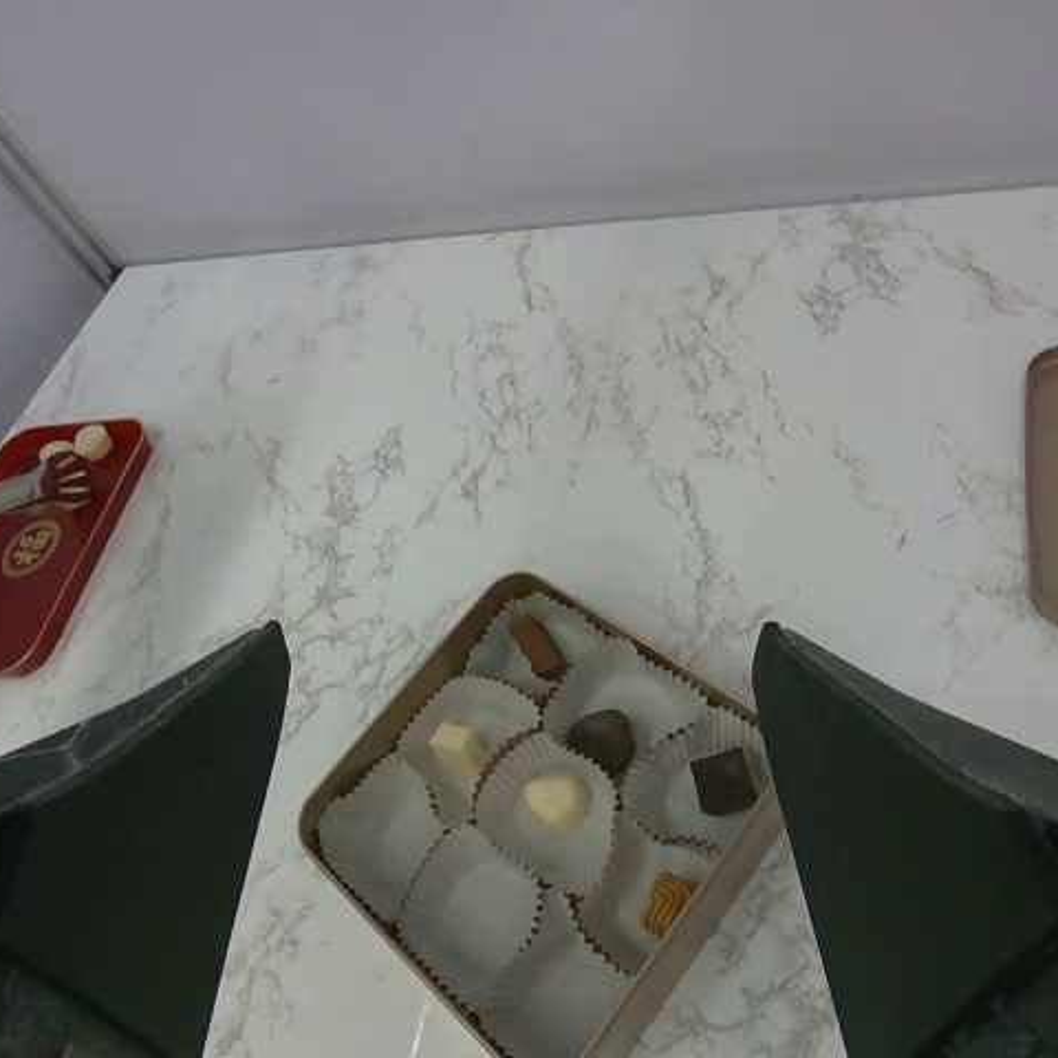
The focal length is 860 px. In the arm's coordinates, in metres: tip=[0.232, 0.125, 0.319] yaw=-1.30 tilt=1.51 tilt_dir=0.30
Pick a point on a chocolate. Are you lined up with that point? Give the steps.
Chocolate: pixel (724, 783)
Going straight down, the gripper lands at: (736, 964)
Offset right in the image ~ 0.008 m
Offset up in the image ~ 0.077 m
Image right, in the arm's axes = (cos(yaw), sin(yaw)) = (cos(-1.30), sin(-1.30)) = (0.267, -0.964)
Image up, in the arm's axes = (-sin(yaw), cos(yaw)) = (0.964, 0.267)
Move = offset right * image right + offset up * image up = 0.008 * (0.267, -0.964) + 0.077 * (0.964, 0.267) = (0.076, 0.013) m
Target = tip + move = (0.232, 0.125) + (0.076, 0.013) = (0.308, 0.138) m
Distance to move = sqrt(0.076**2 + 0.013**2) = 0.077 m
Lined up (within 0.02 m)? 0.077 >= 0.02, so no
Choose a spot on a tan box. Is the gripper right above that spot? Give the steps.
Tan box: pixel (675, 953)
Going straight down, the gripper lands at: (736, 964)
Offset right in the image ~ -0.022 m
Offset up in the image ~ 0.001 m
Image right, in the arm's axes = (cos(yaw), sin(yaw)) = (cos(-1.30), sin(-1.30)) = (0.267, -0.964)
Image up, in the arm's axes = (-sin(yaw), cos(yaw)) = (0.964, 0.267)
Move = offset right * image right + offset up * image up = -0.022 * (0.267, -0.964) + 0.001 * (0.964, 0.267) = (-0.005, 0.021) m
Target = tip + move = (0.232, 0.125) + (-0.005, 0.021) = (0.227, 0.146) m
Distance to move = sqrt((-0.005)**2 + 0.021**2) = 0.022 m
Lined up (within 0.02 m)? 0.022 >= 0.02, so no
